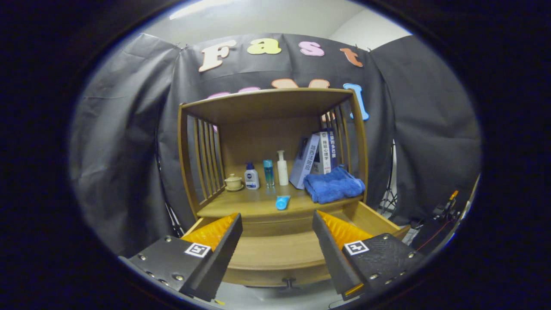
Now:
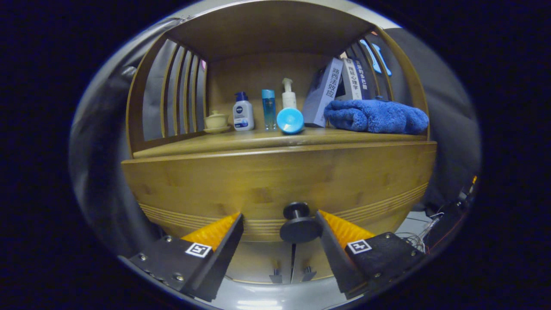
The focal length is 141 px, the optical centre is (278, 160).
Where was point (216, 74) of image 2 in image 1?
[226, 137]
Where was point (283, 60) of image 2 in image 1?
[277, 128]
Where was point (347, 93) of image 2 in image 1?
[320, 162]
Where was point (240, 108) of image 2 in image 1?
[249, 175]
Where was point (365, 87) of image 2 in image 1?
[334, 155]
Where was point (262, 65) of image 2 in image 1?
[261, 134]
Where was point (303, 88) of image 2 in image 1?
[292, 150]
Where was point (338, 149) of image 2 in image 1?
[300, 217]
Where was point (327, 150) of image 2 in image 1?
[295, 218]
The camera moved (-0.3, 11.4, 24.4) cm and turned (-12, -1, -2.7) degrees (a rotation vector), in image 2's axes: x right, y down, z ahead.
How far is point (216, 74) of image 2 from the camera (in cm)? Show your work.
Match in image 1: (226, 137)
Lens distortion: too large to triangulate
Depth ≈ 41.1 cm
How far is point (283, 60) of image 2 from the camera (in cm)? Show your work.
Match in image 1: (277, 128)
Lens distortion: too large to triangulate
Depth ≈ 40.5 cm
